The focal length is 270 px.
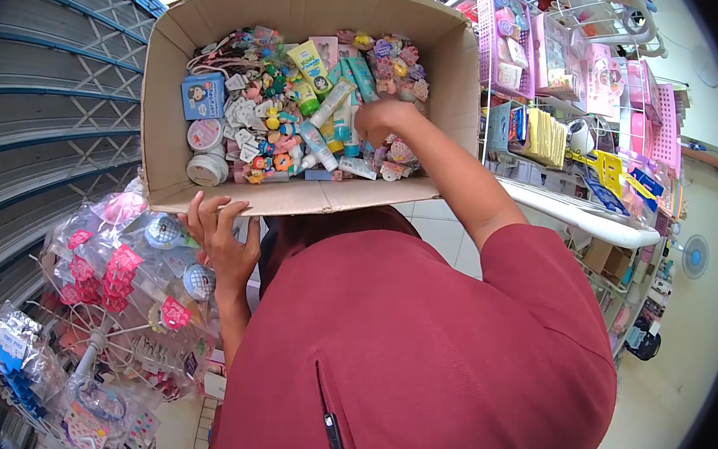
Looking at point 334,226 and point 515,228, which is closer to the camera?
point 515,228

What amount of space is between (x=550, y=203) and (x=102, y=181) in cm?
141.6

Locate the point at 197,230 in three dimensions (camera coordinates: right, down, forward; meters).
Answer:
(-0.236, 0.010, 0.337)

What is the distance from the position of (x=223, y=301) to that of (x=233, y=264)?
0.065m

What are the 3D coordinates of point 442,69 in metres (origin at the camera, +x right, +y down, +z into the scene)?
(0.187, -0.333, 0.482)

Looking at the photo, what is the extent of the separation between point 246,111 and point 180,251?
0.297 metres

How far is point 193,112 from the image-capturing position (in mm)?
428

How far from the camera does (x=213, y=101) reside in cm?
42.5

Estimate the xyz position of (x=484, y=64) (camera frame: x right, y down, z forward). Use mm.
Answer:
(260, -319, 420)

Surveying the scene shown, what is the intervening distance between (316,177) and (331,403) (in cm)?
50.3

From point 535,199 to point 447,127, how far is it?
0.265 metres

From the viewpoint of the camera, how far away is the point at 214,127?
0.461 m

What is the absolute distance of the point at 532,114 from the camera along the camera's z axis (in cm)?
37.5

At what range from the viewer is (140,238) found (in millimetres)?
327

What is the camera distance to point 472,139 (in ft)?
1.383

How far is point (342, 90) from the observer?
1.670 feet

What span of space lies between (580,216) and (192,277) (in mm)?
563

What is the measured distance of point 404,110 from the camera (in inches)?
14.96

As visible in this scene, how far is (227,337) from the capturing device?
358 mm
